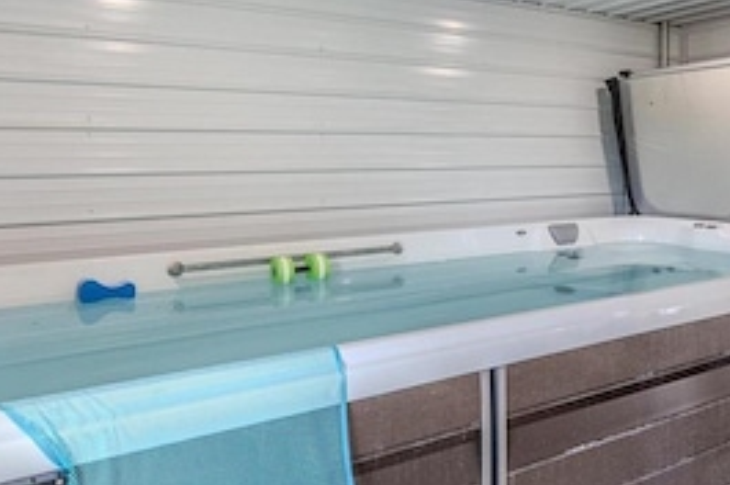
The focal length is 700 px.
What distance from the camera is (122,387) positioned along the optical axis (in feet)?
4.14

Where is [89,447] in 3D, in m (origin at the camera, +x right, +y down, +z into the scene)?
(-0.41, 0.31, 1.21)

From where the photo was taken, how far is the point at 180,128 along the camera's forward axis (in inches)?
135

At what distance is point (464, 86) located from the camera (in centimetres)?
414

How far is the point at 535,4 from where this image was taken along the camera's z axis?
4279mm

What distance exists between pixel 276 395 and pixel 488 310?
138 centimetres

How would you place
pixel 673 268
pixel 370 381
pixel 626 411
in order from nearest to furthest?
pixel 370 381
pixel 626 411
pixel 673 268

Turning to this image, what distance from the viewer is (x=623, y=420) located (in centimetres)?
177

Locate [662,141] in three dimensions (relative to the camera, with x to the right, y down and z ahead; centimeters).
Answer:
(199, -67, 433)

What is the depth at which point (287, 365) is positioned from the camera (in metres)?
1.35

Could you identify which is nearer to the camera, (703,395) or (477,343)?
(477,343)

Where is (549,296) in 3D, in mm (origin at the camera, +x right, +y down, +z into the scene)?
(814, 221, 2950)

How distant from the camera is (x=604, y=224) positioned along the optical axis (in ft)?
14.6

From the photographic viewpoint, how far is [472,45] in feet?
13.6

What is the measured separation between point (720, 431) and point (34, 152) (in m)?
2.87

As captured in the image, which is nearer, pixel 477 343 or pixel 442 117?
pixel 477 343

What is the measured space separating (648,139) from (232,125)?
2691 millimetres

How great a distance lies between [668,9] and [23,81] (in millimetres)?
3814

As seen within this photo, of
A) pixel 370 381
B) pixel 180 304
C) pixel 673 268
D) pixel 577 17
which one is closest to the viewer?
pixel 370 381

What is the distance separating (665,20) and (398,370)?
4.34 m

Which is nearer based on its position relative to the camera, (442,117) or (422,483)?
(422,483)

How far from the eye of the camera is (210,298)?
3106 millimetres

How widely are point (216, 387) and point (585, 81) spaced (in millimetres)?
3981
